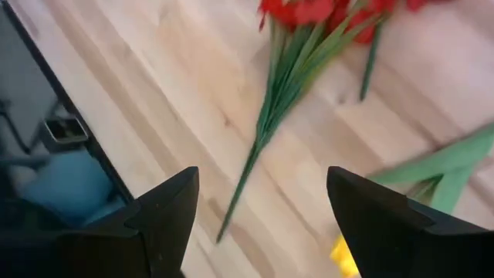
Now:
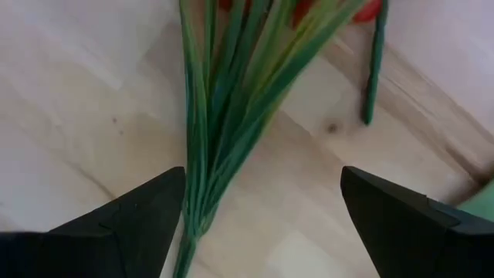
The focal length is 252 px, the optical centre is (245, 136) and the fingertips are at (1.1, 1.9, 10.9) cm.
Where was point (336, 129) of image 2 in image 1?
[344, 102]
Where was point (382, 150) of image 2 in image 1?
[371, 118]
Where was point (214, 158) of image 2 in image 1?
[274, 102]
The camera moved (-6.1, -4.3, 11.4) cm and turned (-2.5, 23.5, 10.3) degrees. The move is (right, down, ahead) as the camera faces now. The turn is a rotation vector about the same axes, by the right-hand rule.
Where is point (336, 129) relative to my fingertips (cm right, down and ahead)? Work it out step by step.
Same point in image 1: (344, 102)
Lens distortion: small
With the camera's turn undone = (344, 102) rotated by (2.5, -23.5, -10.3) degrees = (229, 86)
Parallax in x = 229 − 336 = -107 px
Pixels from centre = 229 − 245 = -16 px
Depth = (focal length × move right − pixels from centre × move ahead) ÷ parallax = (252 × (-6.1) − (-16) × 11.4) ÷ (-107) = (-1537.2 − (-182.4)) ÷ (-107) = -1354.8 ÷ (-107) = 12.7 cm
Right of the camera = (x − centre x) × depth ÷ focal length = (336 − 245) × 12.7 ÷ 252 = 4.6 cm
Down from the camera = (y − centre y) × depth ÷ focal length = (129 − 136) × 12.7 ÷ 252 = -0.4 cm
From the fingertips = (right, down, depth) − fingertips = (4.6, -0.4, 12.7) − (1.1, 1.9, 10.9) = (3.5, -2.3, 1.8) cm
Is that point where the fingertips would close? no
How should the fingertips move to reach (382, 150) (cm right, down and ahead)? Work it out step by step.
Same point in image 1: (371, 118)
Lens distortion: small
With the camera's turn undone = (371, 118) rotated by (2.5, -23.5, -10.3) degrees = (254, 98)
Parallax in x = 254 − 382 = -128 px
Pixels from centre = 254 − 245 = 9 px
Depth = (focal length × move right − pixels from centre × move ahead) ÷ parallax = (252 × (-6.1) − 9 × 11.4) ÷ (-128) = (-1537.2 − 102.6) ÷ (-128) = -1639.8 ÷ (-128) = 12.8 cm
Right of the camera = (x − centre x) × depth ÷ focal length = (382 − 245) × 12.8 ÷ 252 = 7.0 cm
Down from the camera = (y − centre y) × depth ÷ focal length = (150 − 136) × 12.8 ÷ 252 = 0.7 cm
From the fingertips = (right, down, depth) − fingertips = (7.0, 0.7, 12.8) − (1.1, 1.9, 10.9) = (5.9, -1.2, 1.9) cm
Is that point where the fingertips would close? no
